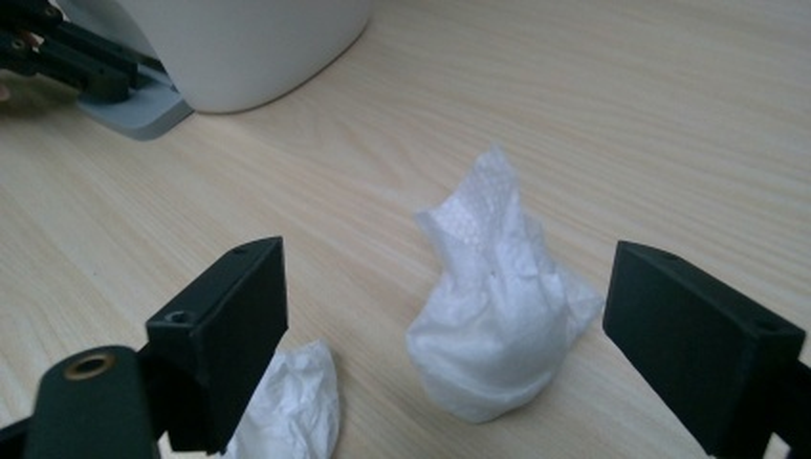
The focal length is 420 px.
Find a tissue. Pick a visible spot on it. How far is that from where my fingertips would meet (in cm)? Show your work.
Where the fingertips would meet: pixel (437, 261), depth ≈ 11.2 cm
Tissue: pixel (511, 308), depth ≈ 13.0 cm
Forward = object depth - fingertip depth = 13.0 - 11.2 = 1.8 cm
Right of the fingertips ≈ 2.5 cm
Down from the fingertips ≈ 1.6 cm
Total distance = sqrt(forward^2 + right^2 + down^2) = sqrt(1.8^2 + 2.5^2 + 1.6^2) = 3.5 cm
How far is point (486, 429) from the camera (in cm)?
14.6
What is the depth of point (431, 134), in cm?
24.1
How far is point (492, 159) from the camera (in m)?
0.155
